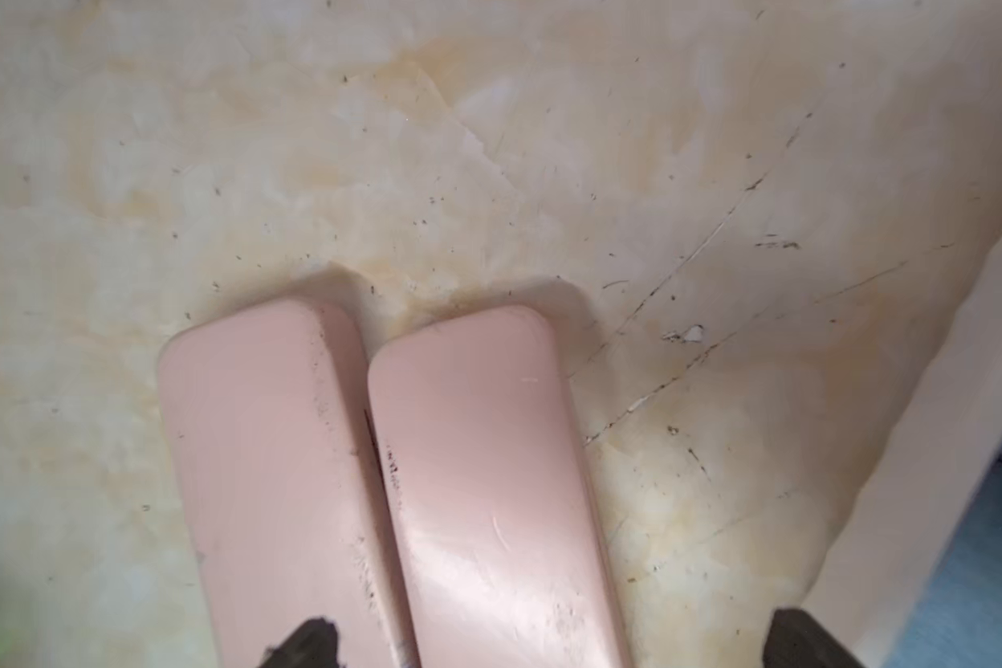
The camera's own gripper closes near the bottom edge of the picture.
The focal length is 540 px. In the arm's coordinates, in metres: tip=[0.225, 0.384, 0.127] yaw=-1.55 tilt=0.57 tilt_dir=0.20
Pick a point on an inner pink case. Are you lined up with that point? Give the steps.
Inner pink case: at (507, 564)
Spot straight below the gripper: (577, 545)
Error right in the image ≈ -0.024 m
Error up in the image ≈ -0.007 m
Image right, in the arm's axes = (cos(yaw), sin(yaw)) = (cos(-1.55), sin(-1.55)) = (0.021, -1.000)
Image up, in the arm's axes = (-sin(yaw), cos(yaw)) = (1.000, 0.021)
Move = error right · image right + error up · image up = -0.024 · (0.021, -1.000) + (-0.007) · (1.000, 0.021) = (-0.008, 0.024) m
Goal = tip + move = (0.225, 0.384) + (-0.008, 0.024) = (0.217, 0.408) m
Distance to move = √((-0.008)² + 0.024²) = 0.025 m
Lined up (within 0.02 m)? 0.025 ≥ 0.02, so no
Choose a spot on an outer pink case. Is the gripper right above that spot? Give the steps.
Outer pink case: at (273, 515)
Spot straight below the gripper: (577, 545)
Error right in the image ≈ -0.108 m
Error up in the image ≈ 0.006 m
Image right, in the arm's axes = (cos(yaw), sin(yaw)) = (cos(-1.55), sin(-1.55)) = (0.021, -1.000)
Image up, in the arm's axes = (-sin(yaw), cos(yaw)) = (1.000, 0.021)
Move = error right · image right + error up · image up = -0.108 · (0.021, -1.000) + 0.006 · (1.000, 0.021) = (0.004, 0.108) m
Goal = tip + move = (0.225, 0.384) + (0.004, 0.108) = (0.229, 0.492) m
Distance to move = √(0.004² + 0.108²) = 0.108 m
Lined up (within 0.02 m)? 0.108 ≥ 0.02, so no
